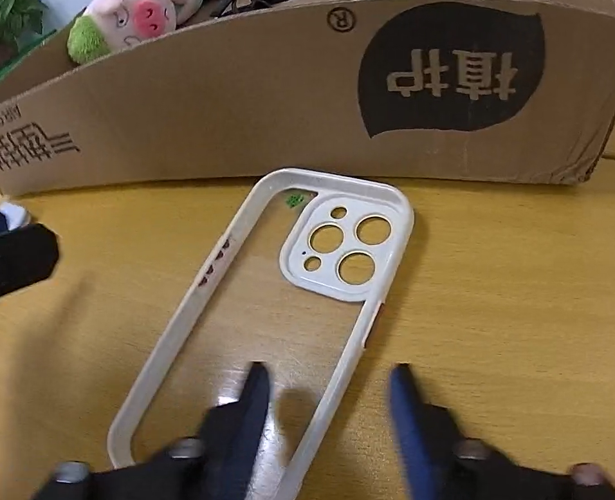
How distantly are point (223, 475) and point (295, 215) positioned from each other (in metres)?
0.126

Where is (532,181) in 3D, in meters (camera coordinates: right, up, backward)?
(0.098, 0.031, -0.152)

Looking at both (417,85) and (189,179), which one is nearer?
(417,85)

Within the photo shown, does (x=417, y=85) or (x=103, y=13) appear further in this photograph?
(x=103, y=13)

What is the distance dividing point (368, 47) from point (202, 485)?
0.452 ft

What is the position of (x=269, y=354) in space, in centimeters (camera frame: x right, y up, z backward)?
(-1.5, -3.9, -14.4)

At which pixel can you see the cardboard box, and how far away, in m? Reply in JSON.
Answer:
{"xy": [263, 99], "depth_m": 0.154}

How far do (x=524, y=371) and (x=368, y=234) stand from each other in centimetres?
8.3

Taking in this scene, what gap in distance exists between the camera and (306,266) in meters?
0.162

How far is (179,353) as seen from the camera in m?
0.154

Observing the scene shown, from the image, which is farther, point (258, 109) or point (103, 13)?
point (103, 13)

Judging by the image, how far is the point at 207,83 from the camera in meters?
0.153

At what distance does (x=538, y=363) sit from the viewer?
11.5 cm

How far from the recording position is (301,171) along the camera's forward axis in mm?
182

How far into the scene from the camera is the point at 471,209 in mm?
159

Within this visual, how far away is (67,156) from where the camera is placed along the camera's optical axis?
21.8 centimetres

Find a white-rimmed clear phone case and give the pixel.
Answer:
(263, 330)

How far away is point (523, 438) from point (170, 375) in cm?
13.4

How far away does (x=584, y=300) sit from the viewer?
123 millimetres
